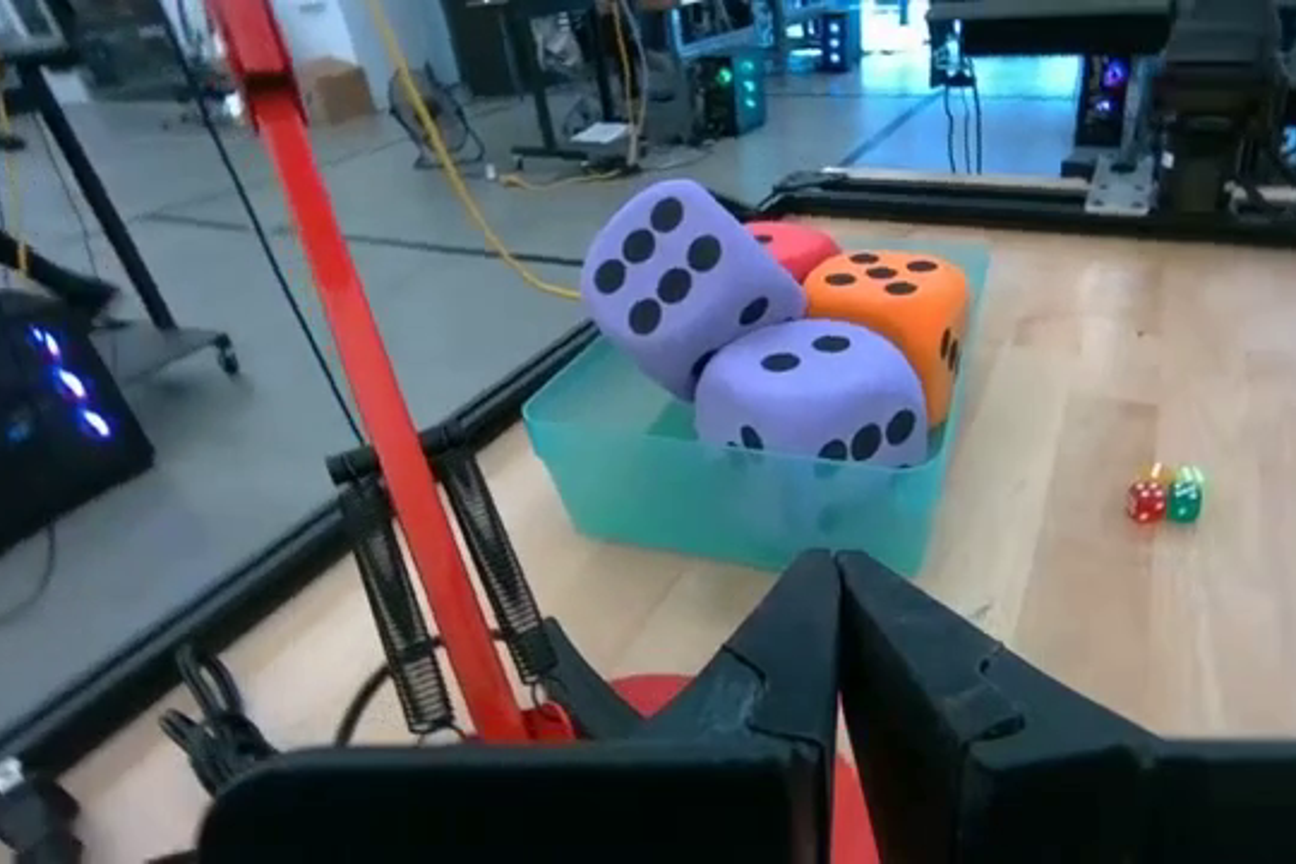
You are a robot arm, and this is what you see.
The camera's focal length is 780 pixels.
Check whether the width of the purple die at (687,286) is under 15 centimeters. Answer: yes
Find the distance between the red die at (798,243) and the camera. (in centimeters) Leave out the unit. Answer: 46.4
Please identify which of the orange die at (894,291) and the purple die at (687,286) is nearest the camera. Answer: purple die
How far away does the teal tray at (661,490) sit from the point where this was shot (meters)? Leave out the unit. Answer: 0.349
